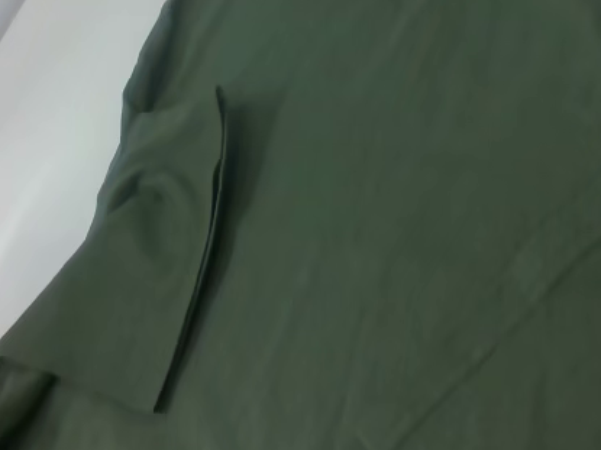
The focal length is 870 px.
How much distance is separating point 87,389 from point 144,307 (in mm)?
57

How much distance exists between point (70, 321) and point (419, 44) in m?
0.259

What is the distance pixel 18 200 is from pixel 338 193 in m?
0.340

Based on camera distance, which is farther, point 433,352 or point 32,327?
point 32,327

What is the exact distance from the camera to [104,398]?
483mm

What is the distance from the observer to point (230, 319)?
0.444 meters

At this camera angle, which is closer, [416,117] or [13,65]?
[416,117]

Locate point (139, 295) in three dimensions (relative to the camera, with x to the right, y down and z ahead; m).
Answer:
(-0.090, 0.040, 0.497)

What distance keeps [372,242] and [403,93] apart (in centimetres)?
8.1

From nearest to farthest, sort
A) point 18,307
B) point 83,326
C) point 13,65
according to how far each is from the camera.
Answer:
point 83,326, point 18,307, point 13,65

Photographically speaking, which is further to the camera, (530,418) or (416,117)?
(416,117)

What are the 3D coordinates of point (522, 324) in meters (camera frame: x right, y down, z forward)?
(0.083, 0.037, 0.332)

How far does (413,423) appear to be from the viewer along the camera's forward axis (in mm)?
345

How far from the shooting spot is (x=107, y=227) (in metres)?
0.536

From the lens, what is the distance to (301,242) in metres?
0.434

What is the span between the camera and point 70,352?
0.513 m

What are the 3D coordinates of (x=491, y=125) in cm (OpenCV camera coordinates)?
(8.4, -4.4, 38.5)

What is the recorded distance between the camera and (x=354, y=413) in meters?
0.366

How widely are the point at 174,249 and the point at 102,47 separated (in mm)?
272

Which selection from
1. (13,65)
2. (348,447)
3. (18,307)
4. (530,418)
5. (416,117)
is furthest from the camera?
(13,65)

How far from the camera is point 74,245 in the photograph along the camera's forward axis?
23.18 inches

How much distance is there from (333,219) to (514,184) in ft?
0.319

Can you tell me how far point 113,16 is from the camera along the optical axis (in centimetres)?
71.2
